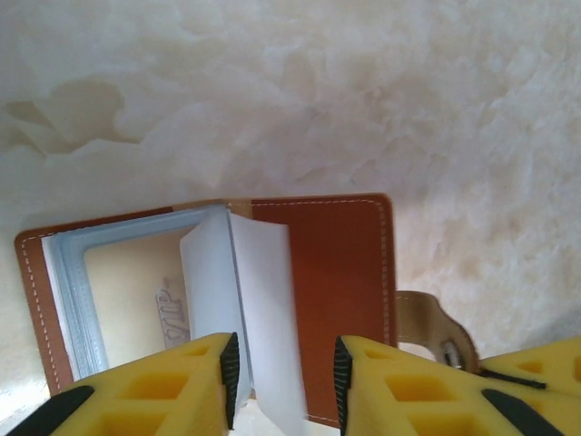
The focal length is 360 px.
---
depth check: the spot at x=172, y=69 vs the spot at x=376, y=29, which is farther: the spot at x=376, y=29
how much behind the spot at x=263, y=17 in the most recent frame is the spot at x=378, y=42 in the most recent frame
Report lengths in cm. 3.8 cm
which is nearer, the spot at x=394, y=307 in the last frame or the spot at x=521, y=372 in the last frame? the spot at x=521, y=372 in the last frame
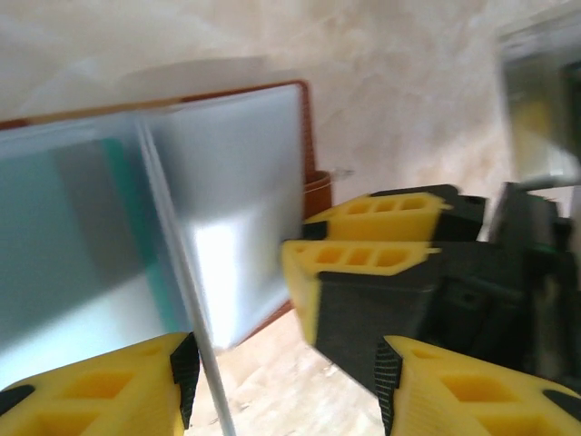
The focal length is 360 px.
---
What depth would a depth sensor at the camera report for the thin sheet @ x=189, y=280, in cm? 12.6 cm
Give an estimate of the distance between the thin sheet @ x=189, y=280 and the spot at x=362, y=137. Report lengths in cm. 11.7 cm
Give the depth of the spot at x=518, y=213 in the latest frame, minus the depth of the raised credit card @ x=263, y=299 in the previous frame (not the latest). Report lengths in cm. -2.9 cm
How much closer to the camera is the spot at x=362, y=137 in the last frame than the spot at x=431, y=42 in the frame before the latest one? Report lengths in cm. 4.5 cm
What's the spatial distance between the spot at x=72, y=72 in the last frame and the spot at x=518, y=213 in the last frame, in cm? 15.2 cm
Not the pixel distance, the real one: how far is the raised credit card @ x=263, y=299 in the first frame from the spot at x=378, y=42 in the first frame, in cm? 16.4 cm
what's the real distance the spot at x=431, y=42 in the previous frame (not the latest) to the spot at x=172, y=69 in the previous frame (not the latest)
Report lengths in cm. 17.3 cm
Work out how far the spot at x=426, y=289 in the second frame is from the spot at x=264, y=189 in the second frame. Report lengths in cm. 6.8 cm
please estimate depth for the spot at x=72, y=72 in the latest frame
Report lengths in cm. 10.3 cm
